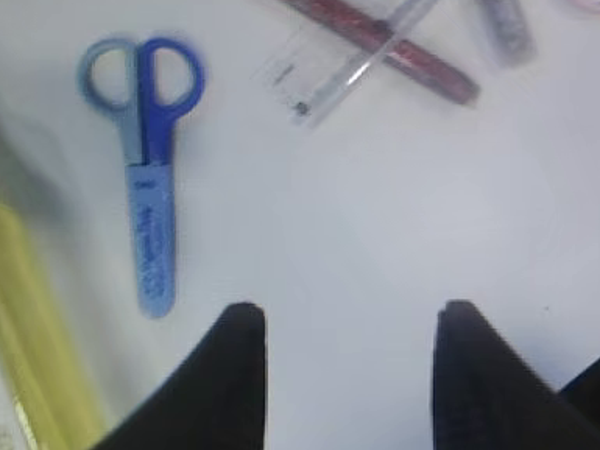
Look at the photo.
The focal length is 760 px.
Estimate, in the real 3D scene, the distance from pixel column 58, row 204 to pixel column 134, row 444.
About 27.8 cm
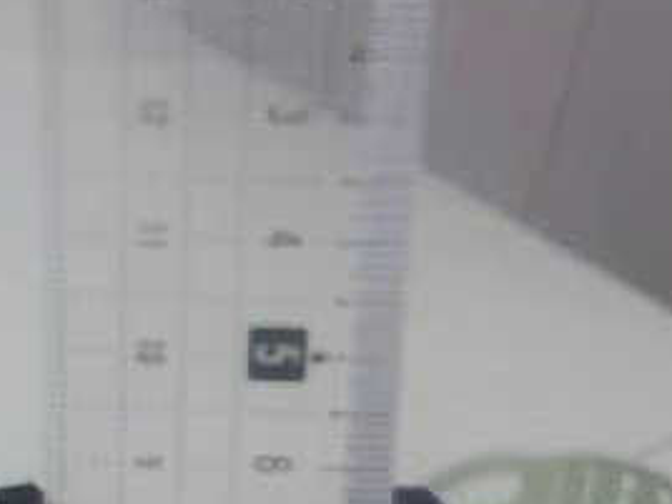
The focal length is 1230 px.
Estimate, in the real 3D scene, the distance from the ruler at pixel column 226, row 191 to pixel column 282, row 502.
About 2.9 cm
